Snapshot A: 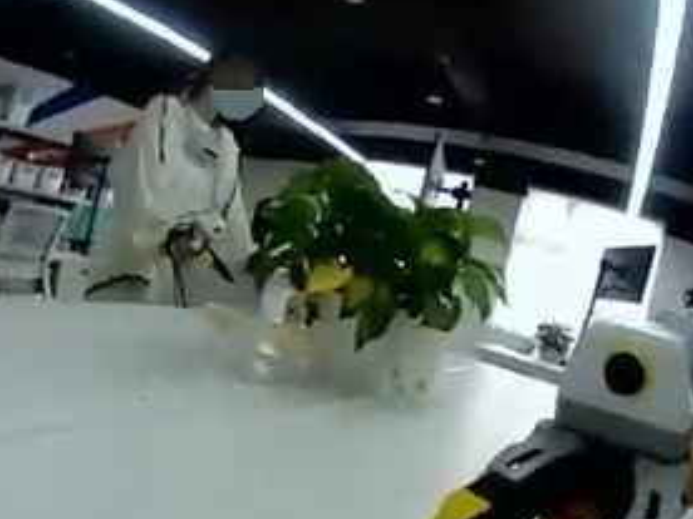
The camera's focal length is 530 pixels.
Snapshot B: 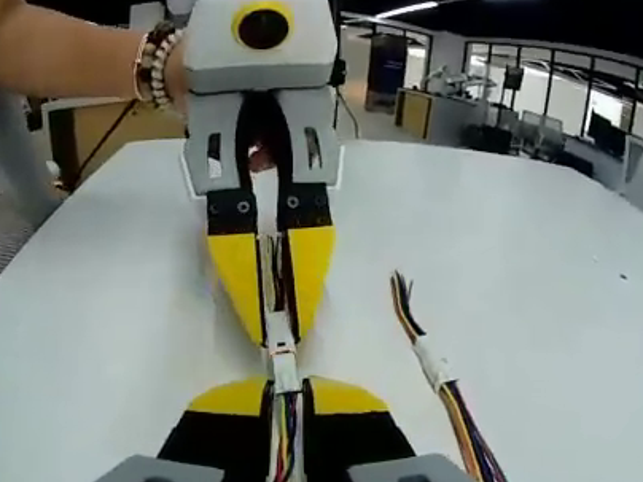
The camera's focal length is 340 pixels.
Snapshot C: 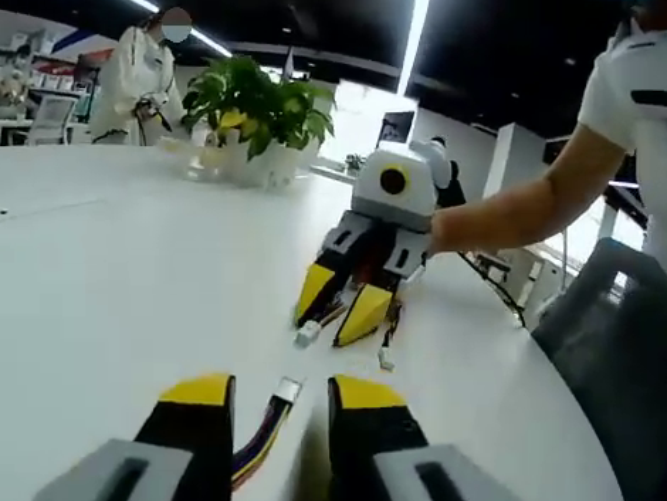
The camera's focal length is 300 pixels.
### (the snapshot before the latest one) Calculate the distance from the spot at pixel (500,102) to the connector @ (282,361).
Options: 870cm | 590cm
590cm

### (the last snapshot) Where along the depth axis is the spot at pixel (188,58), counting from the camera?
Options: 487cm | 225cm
487cm

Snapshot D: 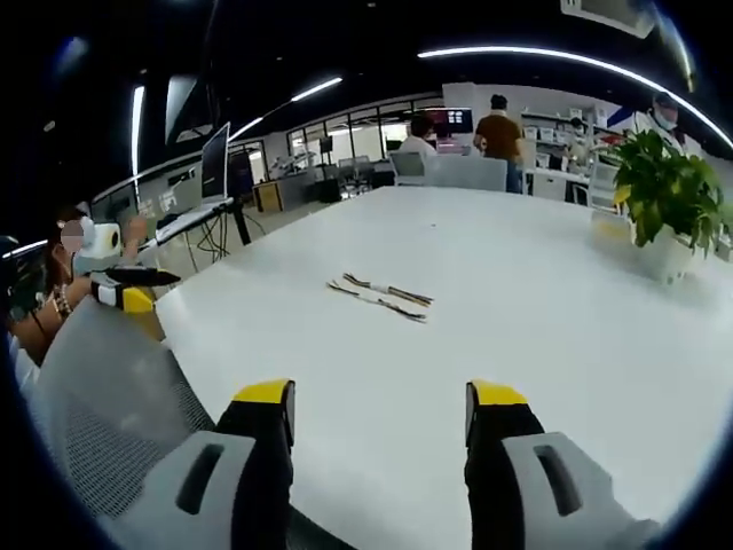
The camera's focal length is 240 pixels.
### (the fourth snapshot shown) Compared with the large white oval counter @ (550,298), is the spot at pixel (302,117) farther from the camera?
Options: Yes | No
Yes

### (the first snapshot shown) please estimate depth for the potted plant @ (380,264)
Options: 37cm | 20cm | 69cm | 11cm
69cm

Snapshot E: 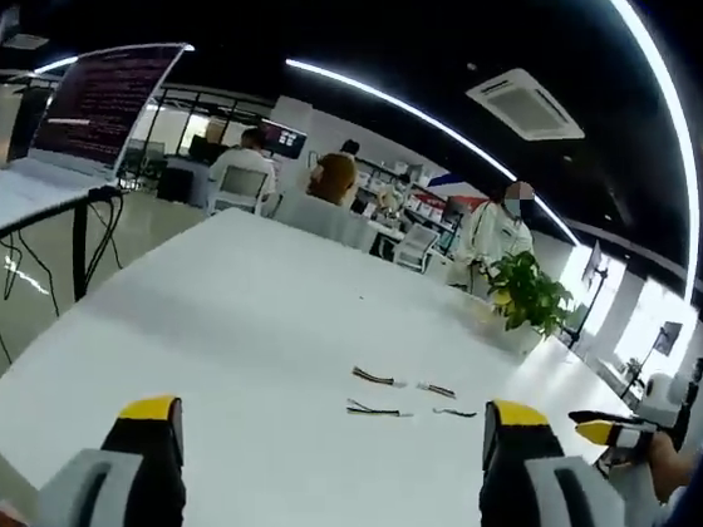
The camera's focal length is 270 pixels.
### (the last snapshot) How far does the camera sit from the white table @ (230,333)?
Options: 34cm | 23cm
34cm

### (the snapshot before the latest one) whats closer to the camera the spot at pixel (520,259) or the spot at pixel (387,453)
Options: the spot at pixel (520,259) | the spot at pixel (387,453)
the spot at pixel (387,453)

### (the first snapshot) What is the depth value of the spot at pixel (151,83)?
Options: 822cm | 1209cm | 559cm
559cm

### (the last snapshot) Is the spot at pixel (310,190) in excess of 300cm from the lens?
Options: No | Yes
No

